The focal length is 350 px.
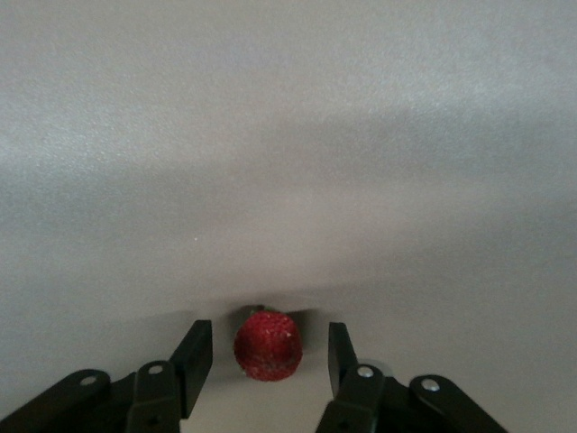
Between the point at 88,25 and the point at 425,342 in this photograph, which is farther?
the point at 425,342

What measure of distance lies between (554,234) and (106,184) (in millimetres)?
210

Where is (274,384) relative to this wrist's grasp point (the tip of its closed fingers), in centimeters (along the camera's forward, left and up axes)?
(1.2, -0.2, -2.1)

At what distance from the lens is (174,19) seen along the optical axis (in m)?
0.138

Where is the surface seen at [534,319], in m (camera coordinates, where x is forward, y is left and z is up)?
(0.178, -0.125, -0.051)

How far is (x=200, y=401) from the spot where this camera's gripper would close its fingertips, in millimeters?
47

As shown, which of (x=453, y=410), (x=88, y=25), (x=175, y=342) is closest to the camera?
(x=453, y=410)

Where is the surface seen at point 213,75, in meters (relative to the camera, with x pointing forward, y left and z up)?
(0.144, 0.032, 0.060)

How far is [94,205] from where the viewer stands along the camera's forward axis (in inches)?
5.97

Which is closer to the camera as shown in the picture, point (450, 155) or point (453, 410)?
point (453, 410)

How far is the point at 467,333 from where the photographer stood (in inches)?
6.96

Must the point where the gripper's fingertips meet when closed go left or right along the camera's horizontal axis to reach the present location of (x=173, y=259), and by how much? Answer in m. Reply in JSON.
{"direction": "left", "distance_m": 0.043}

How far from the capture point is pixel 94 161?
14.8 cm

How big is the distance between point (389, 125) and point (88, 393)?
0.146 m

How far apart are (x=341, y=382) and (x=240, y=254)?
0.070 m

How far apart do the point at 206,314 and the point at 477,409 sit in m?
0.115

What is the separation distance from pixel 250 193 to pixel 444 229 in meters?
0.092

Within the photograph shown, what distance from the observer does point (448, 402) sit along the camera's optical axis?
9.8cm

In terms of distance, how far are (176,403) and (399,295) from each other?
0.115 meters

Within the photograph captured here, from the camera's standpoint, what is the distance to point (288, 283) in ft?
0.541

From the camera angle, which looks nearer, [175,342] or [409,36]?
[409,36]

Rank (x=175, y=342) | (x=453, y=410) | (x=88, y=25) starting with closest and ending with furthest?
(x=453, y=410) < (x=88, y=25) < (x=175, y=342)

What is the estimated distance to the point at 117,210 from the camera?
15.3 cm

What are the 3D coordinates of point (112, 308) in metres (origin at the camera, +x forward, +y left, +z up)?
(0.162, 0.084, -0.041)

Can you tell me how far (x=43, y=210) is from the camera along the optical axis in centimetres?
15.1

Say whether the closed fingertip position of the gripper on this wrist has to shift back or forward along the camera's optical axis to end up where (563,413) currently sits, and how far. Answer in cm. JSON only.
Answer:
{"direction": "forward", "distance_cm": 2.7}

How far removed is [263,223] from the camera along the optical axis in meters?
0.158
